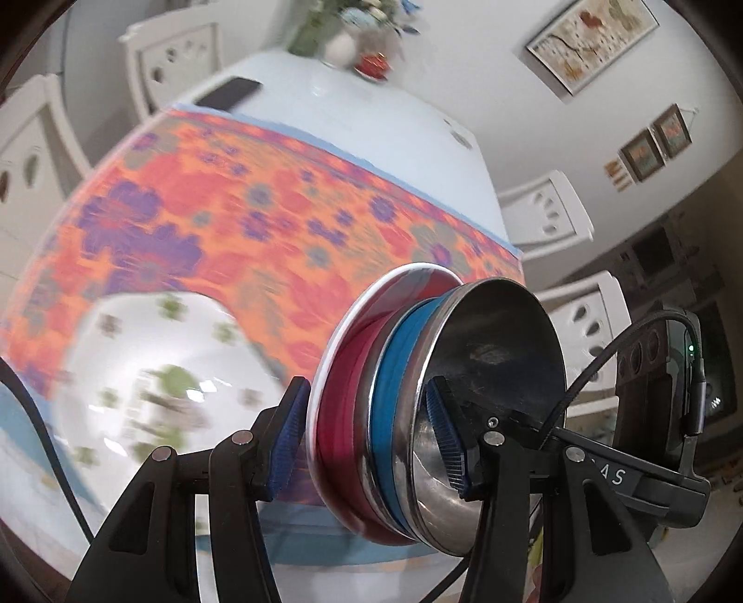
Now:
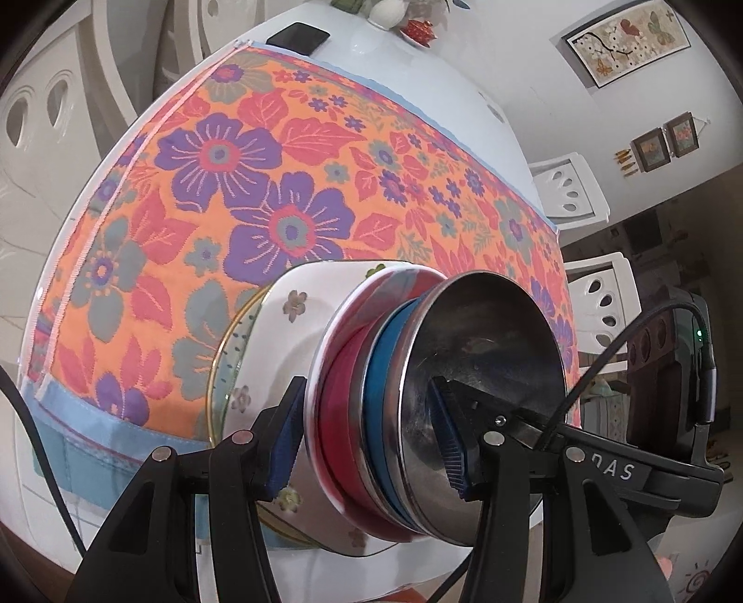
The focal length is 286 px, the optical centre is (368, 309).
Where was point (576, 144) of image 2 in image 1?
[557, 162]
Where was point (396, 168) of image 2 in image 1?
[269, 206]
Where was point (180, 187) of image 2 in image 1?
[86, 242]
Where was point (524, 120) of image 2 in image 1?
[499, 144]
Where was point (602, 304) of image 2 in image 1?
[589, 333]
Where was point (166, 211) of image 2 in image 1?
[75, 260]
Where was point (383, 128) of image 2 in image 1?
[271, 169]
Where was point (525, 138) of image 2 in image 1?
[503, 163]
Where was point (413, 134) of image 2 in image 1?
[310, 170]
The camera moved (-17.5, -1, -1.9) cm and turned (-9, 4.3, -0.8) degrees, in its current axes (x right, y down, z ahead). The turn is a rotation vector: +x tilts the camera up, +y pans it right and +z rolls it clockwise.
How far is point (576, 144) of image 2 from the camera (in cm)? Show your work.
In image 1: (557, 162)
Lens distortion: too large to triangulate
Depth ≈ 86.3 cm
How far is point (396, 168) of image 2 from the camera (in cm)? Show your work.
In image 1: (269, 206)
Lens distortion: too large to triangulate
Depth ≈ 30.5 cm
